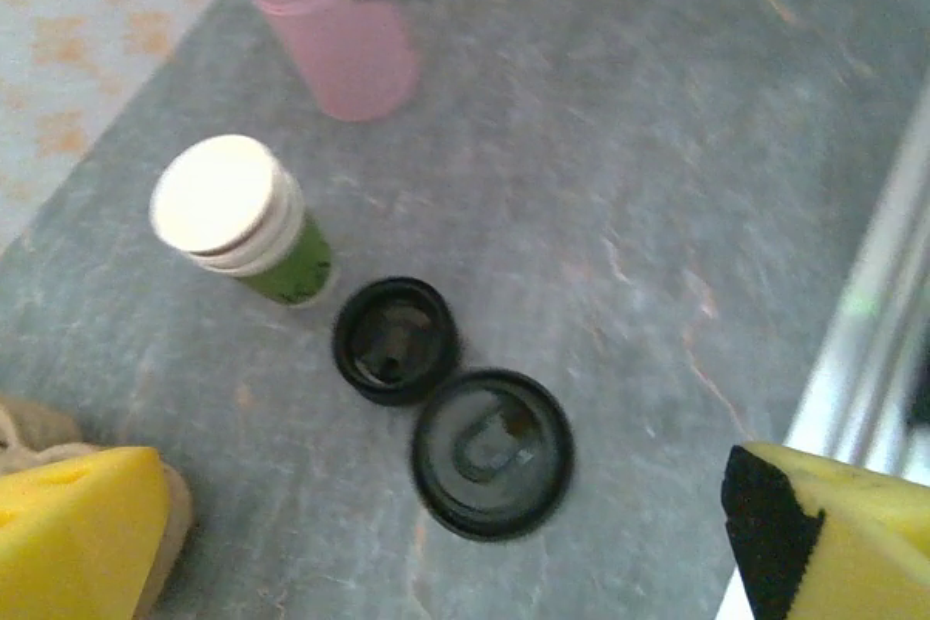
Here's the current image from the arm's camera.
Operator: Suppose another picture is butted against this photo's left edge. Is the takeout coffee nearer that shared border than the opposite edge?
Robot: Yes.
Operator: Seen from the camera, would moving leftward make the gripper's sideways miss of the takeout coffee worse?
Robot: No.
